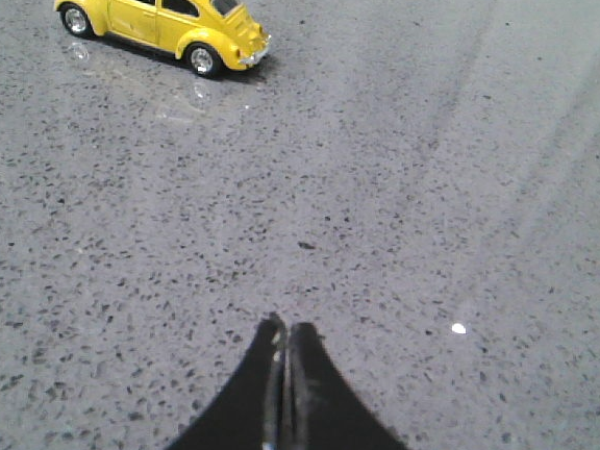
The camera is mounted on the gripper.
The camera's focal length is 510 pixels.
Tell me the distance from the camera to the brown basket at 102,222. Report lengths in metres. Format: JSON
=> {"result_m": null}
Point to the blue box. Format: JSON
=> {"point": null}
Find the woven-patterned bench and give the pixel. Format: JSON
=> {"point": null}
How far is point 363,346 from where the picture was taken in metres? Format: JSON
=> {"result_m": 0.155}
